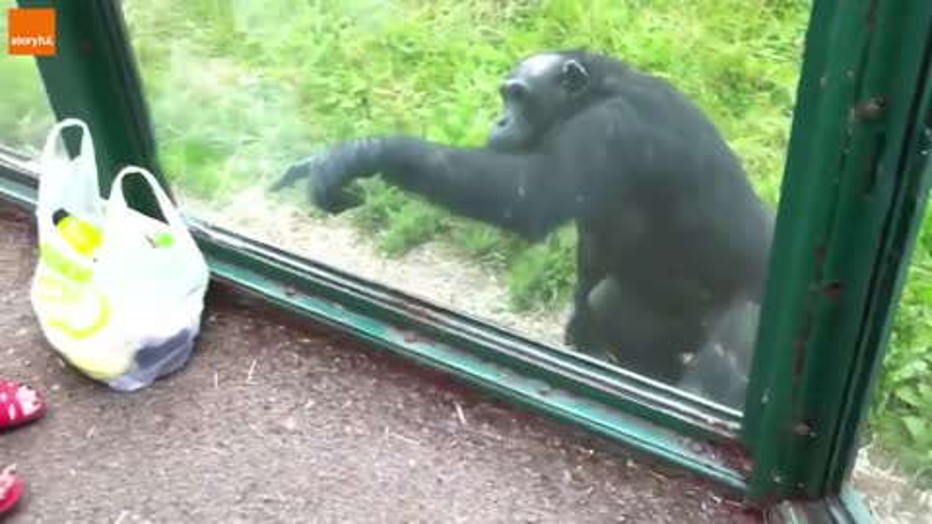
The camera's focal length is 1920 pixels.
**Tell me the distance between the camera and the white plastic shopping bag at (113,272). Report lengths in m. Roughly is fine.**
Roughly 3.8 metres.

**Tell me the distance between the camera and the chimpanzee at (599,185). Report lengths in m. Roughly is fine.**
Roughly 3.5 metres.

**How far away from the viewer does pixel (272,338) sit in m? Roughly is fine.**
Roughly 4.0 metres.

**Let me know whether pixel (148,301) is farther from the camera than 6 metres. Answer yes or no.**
No.

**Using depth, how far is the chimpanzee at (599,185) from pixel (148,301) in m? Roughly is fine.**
Roughly 1.0 metres.

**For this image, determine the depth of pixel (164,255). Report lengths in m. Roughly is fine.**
Roughly 3.8 metres.

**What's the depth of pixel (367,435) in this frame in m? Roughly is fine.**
Roughly 3.8 metres.

